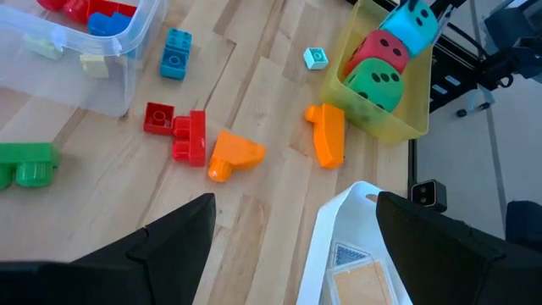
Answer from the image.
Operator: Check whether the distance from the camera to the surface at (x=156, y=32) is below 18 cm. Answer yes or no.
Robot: no
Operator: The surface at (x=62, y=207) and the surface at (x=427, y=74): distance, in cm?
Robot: roughly 60.2 cm
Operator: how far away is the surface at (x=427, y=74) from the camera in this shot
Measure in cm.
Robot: 52.0 cm.
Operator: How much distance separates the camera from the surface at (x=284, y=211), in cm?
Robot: About 36.9 cm.
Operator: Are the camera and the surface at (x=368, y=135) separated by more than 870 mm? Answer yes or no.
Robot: no
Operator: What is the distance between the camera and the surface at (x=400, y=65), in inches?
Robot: Around 18.2 in.
